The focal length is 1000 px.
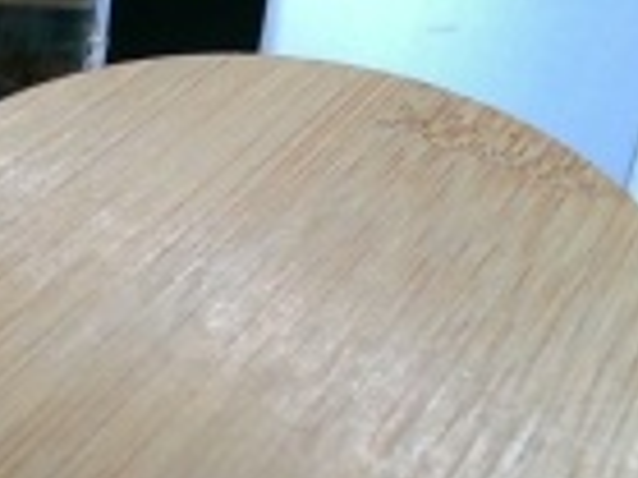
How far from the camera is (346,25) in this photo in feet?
6.288

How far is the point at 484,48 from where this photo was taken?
6.074 feet

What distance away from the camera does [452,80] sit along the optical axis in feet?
6.161

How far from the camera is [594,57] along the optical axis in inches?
70.77
